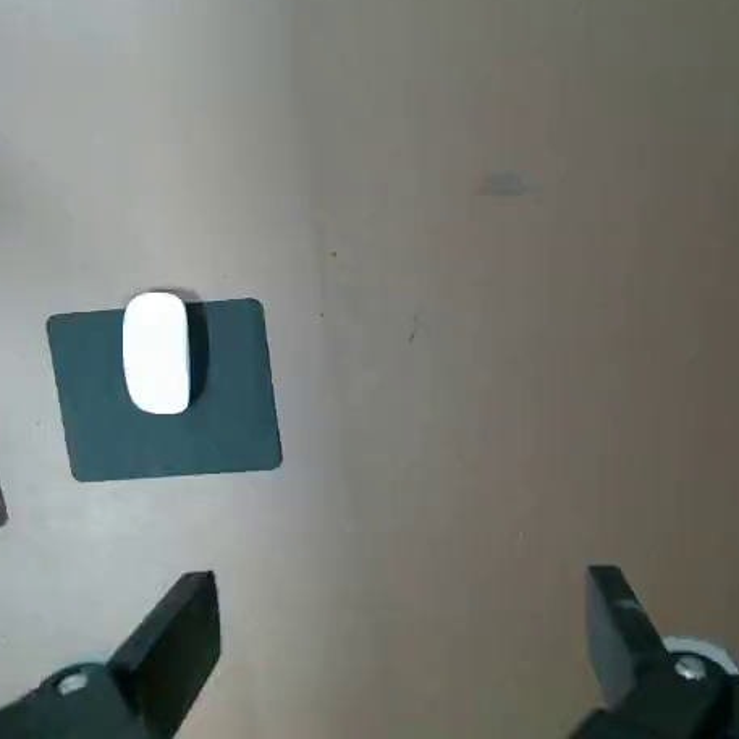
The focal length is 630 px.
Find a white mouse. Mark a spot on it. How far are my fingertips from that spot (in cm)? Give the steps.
Where the fingertips would meet: pixel (407, 573), depth: about 15.6 cm
White mouse: pixel (157, 374), depth: about 56.6 cm
Ahead = object depth - fingertip depth = 56.6 - 15.6 = 41.0 cm
Right of the fingertips: about -25.0 cm
Down from the fingertips: about -3.6 cm
Distance = sqrt(ahead^2 + right^2 + down^2) = sqrt(41.0^2 + (-25.0)^2 + (-3.6)^2) = 48.2 cm
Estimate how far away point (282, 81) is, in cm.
55.2
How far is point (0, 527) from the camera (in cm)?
61.7
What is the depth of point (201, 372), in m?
0.588
